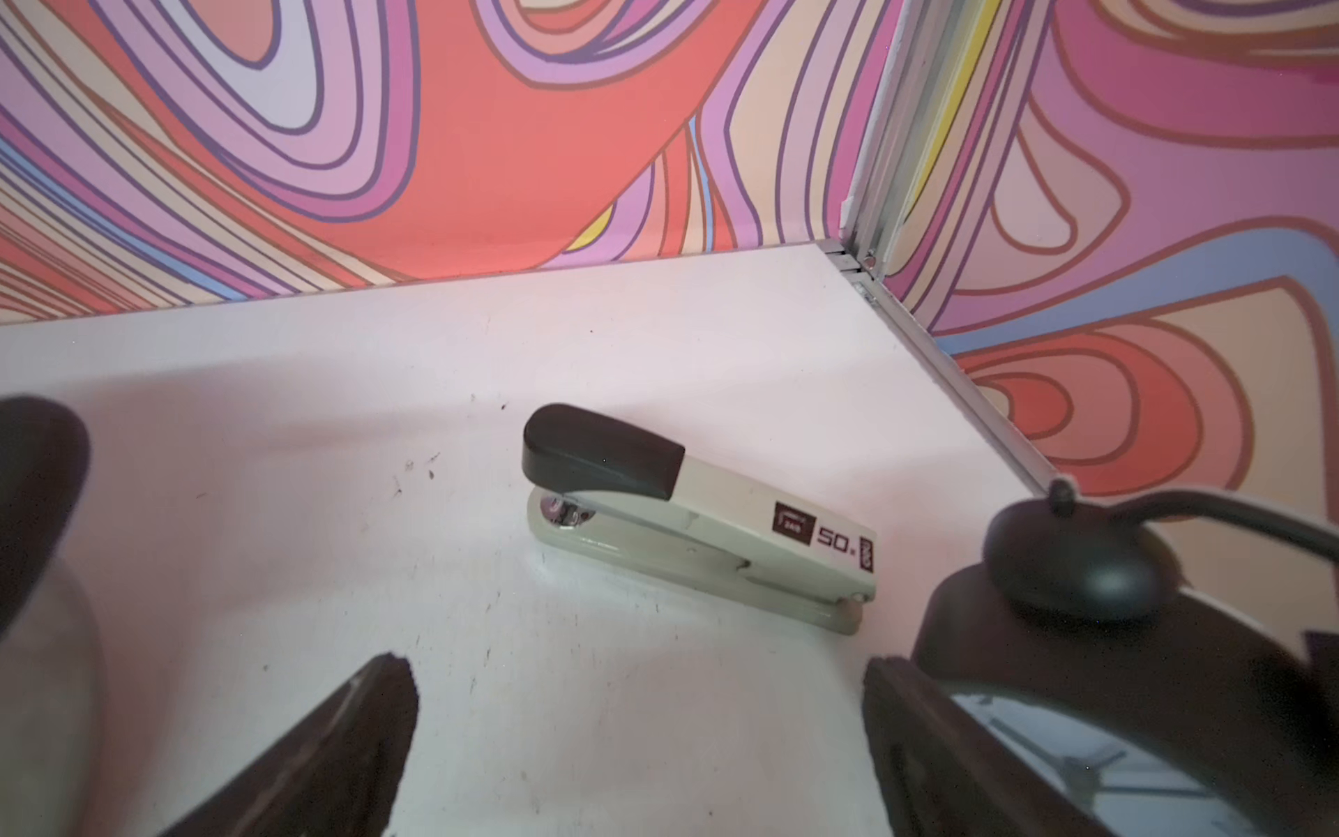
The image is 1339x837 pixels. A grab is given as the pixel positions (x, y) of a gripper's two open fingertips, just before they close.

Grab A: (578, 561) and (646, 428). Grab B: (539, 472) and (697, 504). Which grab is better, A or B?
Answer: A

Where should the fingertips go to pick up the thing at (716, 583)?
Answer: [[643, 603], [727, 458]]

